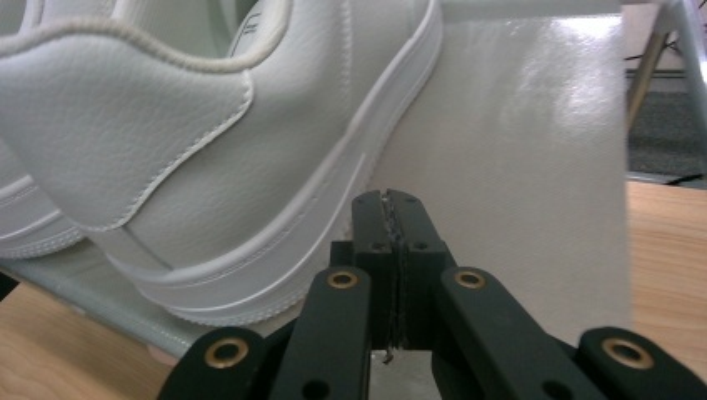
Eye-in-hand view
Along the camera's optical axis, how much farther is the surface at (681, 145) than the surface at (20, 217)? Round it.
40 inches
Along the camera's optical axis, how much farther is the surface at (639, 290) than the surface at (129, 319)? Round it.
5 inches
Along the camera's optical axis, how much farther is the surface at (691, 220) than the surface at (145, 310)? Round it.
6 inches
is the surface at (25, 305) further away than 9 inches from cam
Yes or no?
Yes
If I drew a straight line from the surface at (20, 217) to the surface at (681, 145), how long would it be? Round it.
63 inches
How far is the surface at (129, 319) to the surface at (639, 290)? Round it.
13 inches
